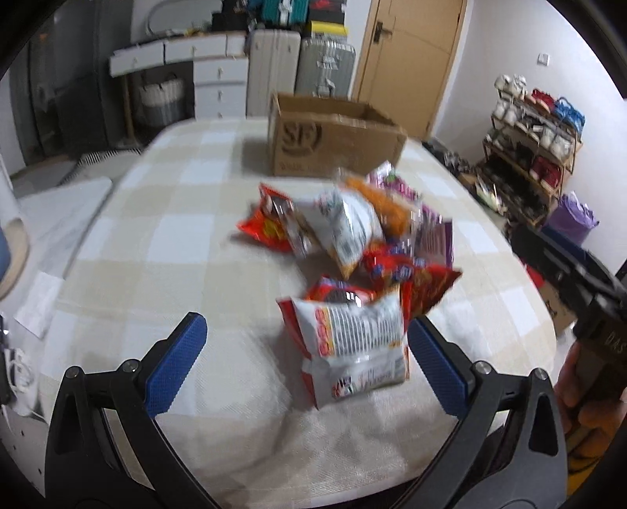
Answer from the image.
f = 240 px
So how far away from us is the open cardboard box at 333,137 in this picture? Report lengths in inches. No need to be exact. 14 in.
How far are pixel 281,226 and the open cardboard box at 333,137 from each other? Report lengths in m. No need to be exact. About 0.18 m, straight-line.
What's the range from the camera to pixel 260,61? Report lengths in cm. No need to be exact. Pixel 260,61 sits about 136 cm away.
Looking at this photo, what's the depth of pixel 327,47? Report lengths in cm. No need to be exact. It's about 137 cm away.
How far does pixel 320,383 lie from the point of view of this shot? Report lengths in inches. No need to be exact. Pixel 320,383 sits about 6 in away.
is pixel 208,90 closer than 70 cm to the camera No
